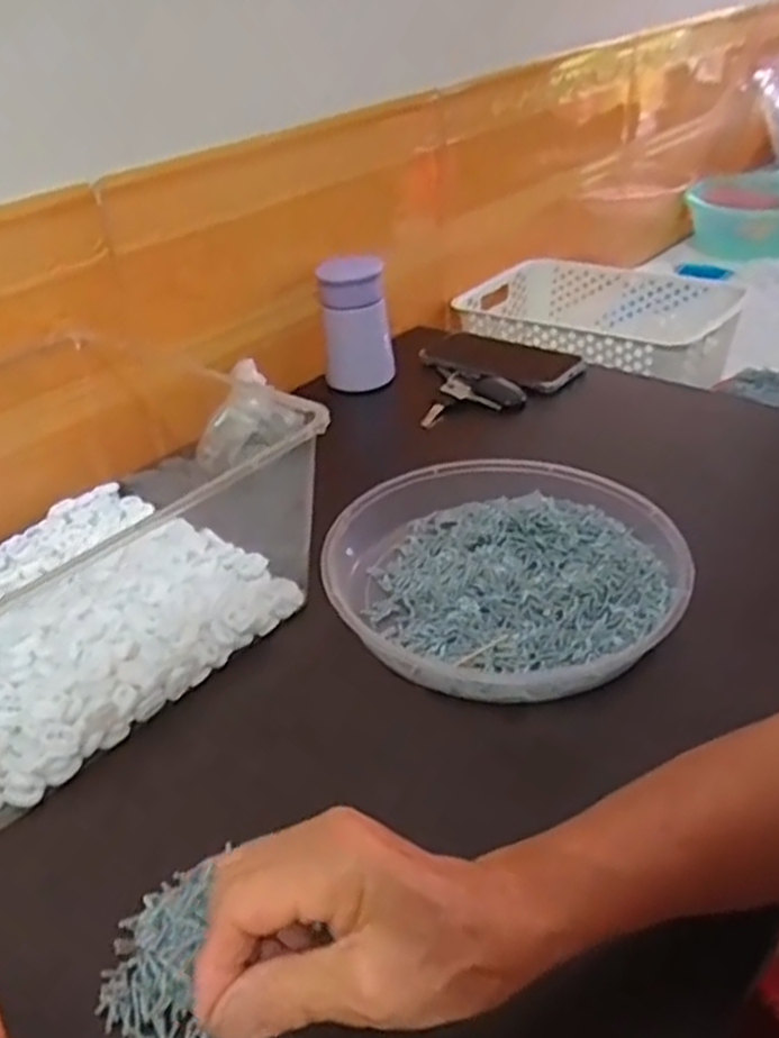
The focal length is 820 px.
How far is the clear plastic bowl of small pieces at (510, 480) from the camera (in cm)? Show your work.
Endpoints: (321, 581), (694, 581)
True size ≈ 25.2 cm
Apparent size = 694 - 321 = 373 px
Distance from the camera = focal length * true size / apparent size = 820 * 25.2 / 373 = 55.4 cm
